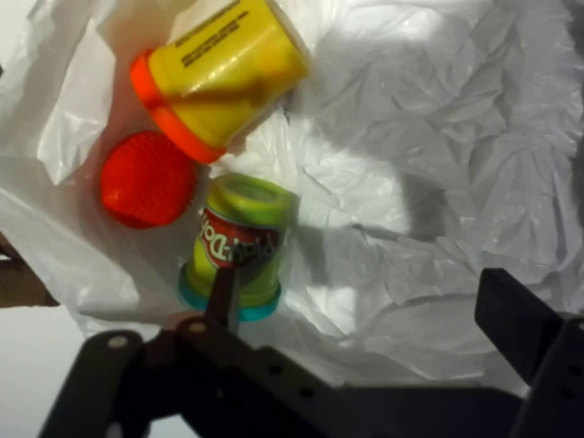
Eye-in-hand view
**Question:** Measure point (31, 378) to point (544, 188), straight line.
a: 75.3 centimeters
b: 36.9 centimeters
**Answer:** b

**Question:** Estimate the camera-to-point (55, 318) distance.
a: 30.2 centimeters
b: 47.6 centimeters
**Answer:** a

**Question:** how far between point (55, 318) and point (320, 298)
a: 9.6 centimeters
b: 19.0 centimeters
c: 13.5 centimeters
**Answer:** b

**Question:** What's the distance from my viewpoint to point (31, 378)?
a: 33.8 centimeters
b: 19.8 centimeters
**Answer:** a

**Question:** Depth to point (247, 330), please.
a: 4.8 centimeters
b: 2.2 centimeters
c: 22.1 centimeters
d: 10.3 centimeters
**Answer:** c

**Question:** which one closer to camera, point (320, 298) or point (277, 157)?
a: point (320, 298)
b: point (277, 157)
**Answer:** b

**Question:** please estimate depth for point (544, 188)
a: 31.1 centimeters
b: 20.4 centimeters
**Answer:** b

